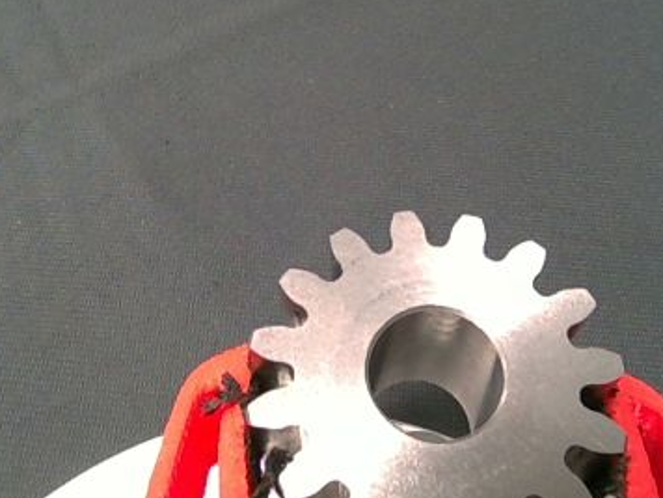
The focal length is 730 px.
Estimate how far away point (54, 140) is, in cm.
17.1
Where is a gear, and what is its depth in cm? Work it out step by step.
Location: (451, 319)
Endpoints: (290, 460), (571, 345)
Span in the image = √((571 − 290)² + (460 − 345)²) = 304 px
Real span ≈ 3.4 cm
Distance from the camera = focal length × real span ÷ span in the image = 730 × 3.4 ÷ 304 = 8.2 cm
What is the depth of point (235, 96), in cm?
17.8
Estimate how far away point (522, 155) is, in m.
0.17
